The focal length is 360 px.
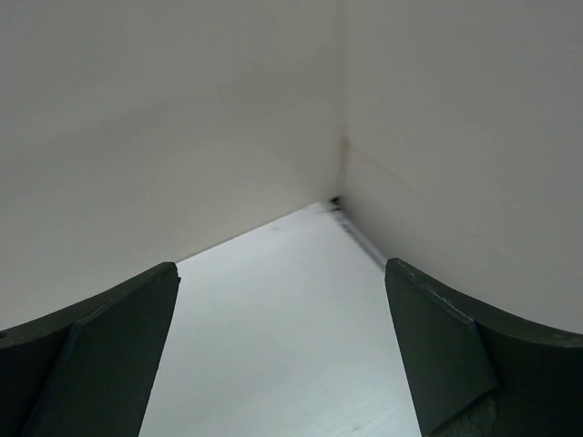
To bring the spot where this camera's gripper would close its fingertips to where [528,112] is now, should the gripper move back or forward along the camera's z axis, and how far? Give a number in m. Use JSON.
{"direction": "forward", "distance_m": 0.189}

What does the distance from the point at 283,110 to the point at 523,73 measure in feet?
1.11

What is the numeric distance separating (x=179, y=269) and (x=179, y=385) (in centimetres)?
20.9

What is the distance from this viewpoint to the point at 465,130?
412mm

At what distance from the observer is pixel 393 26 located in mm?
448

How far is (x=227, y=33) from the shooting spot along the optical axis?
467 millimetres

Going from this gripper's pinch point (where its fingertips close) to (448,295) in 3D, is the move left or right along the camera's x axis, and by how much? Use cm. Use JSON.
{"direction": "right", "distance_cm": 4.9}

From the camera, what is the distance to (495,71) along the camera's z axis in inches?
13.89

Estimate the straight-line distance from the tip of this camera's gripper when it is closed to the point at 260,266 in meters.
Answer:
0.50

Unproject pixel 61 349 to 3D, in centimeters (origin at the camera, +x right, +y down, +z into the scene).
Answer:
(-5.0, 2.8, 7.6)

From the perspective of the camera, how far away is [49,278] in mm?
555

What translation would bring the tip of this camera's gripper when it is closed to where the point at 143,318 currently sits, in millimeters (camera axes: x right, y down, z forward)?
(-44, 12, -33)

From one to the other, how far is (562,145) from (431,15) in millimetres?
197

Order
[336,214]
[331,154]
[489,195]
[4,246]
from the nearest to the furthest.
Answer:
[489,195]
[4,246]
[331,154]
[336,214]

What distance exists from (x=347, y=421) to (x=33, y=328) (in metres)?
0.46

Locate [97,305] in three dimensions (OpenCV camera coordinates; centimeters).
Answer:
(-5.3, 2.3, 9.7)

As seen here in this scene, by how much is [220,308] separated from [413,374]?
0.50m

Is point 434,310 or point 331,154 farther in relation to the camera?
point 331,154

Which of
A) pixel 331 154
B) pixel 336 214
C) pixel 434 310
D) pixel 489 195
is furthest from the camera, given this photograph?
pixel 336 214

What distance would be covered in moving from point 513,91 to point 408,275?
0.32 metres

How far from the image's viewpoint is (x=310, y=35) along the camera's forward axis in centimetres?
52.0

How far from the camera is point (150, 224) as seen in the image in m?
0.59

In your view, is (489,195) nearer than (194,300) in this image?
Yes

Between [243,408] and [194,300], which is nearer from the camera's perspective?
[243,408]

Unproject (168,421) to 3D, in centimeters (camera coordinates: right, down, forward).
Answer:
(-16.3, 26.3, 46.8)

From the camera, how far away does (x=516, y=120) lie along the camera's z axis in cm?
35.3

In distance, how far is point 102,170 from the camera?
0.50m
